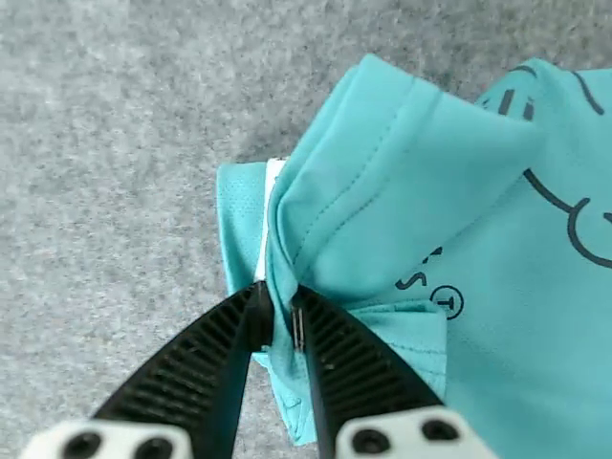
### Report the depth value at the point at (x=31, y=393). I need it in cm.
21.6 cm

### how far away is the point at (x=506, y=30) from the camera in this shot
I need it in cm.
15.7 cm

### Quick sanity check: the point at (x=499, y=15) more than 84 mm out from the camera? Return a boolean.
true

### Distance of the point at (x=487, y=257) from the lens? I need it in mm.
151 mm

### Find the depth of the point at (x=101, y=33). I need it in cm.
16.1 cm

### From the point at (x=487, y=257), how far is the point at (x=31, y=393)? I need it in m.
0.220 m

